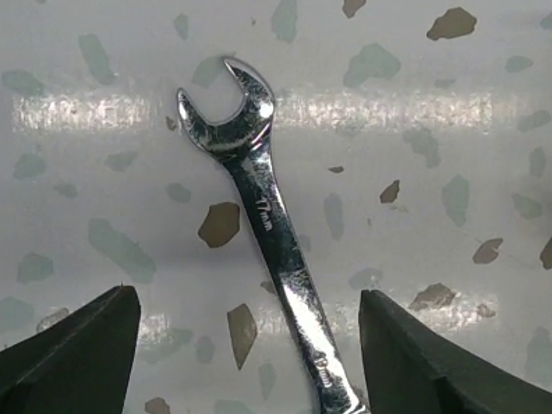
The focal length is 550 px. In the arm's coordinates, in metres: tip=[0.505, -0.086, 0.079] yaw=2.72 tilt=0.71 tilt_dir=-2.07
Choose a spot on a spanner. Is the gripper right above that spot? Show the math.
Spanner: pixel (239, 141)
Going straight down, the gripper lands at: (244, 251)
Error right in the picture ≈ -0.002 m
Error up in the picture ≈ 0.042 m
Picture right, in the arm's axes = (cos(yaw), sin(yaw)) = (cos(2.72), sin(2.72)) = (-0.912, 0.409)
Picture up, in the arm's axes = (-sin(yaw), cos(yaw)) = (-0.409, -0.912)
Move = error right × picture right + error up × picture up = -0.002 × (-0.912, 0.409) + 0.042 × (-0.409, -0.912) = (-0.015, -0.039) m
New position = tip + move = (0.505, -0.086) + (-0.015, -0.039) = (0.490, -0.125) m
Distance to move = √((-0.015)² + (-0.039)²) = 0.042 m
Lined up (within 0.02 m)? 0.042 ≥ 0.02, so no
